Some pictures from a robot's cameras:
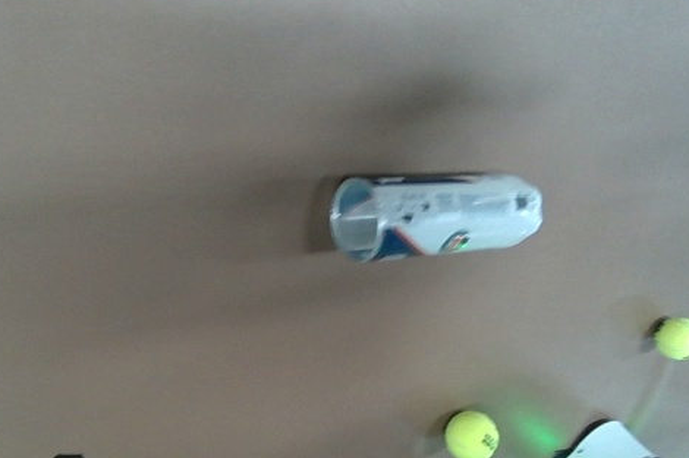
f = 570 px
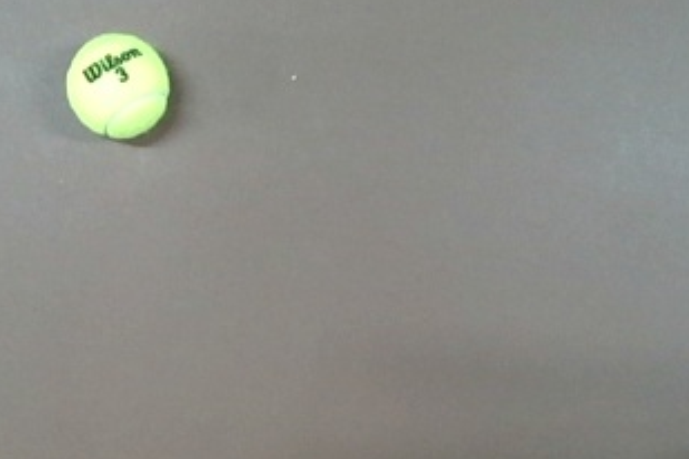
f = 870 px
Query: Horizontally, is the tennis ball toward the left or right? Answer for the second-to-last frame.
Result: Right
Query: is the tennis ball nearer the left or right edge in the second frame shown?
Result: Left
